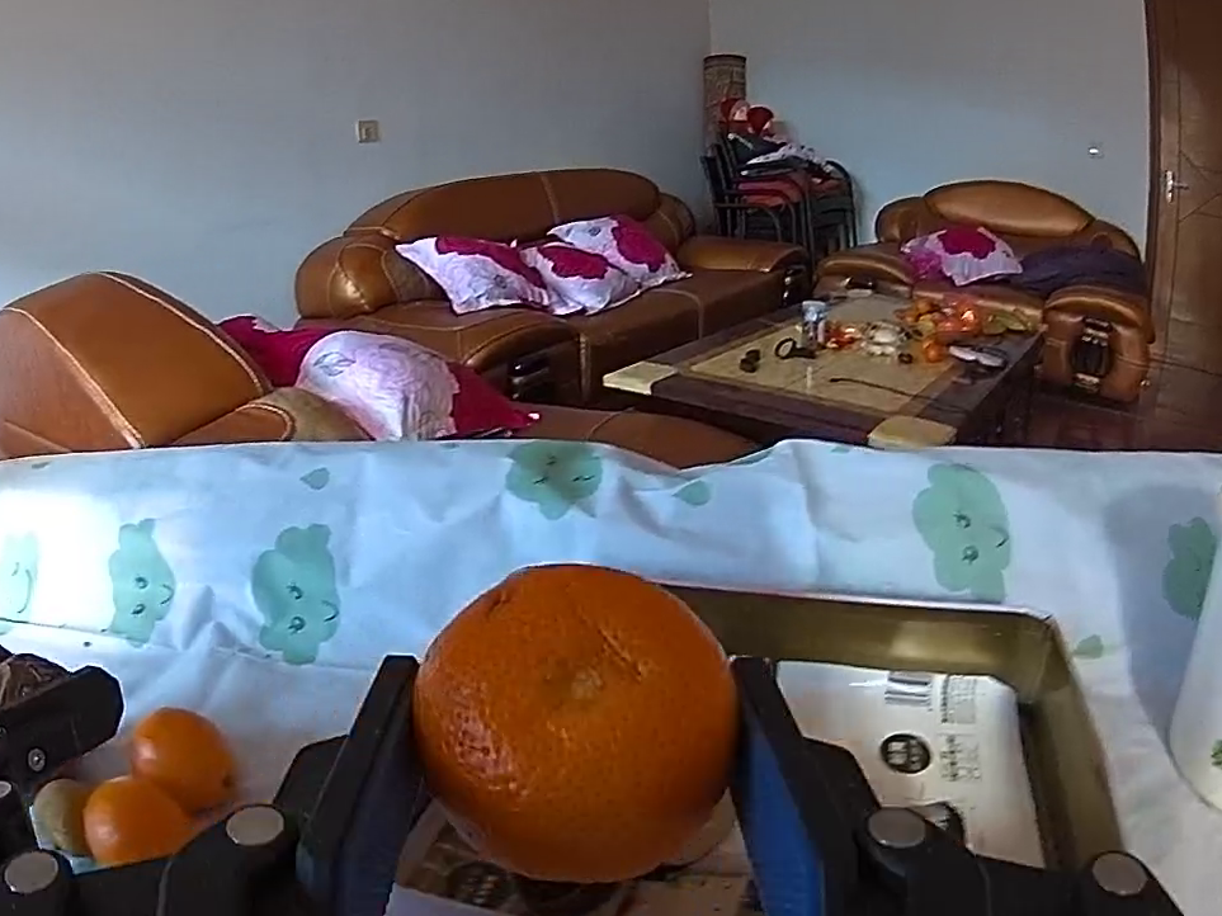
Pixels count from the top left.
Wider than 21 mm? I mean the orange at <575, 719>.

Yes.

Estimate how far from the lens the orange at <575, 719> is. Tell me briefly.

92 mm, roughly.

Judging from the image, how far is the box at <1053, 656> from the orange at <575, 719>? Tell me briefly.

Straight line: 209 mm.

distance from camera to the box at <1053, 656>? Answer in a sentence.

The box at <1053, 656> sits about 220 mm away.

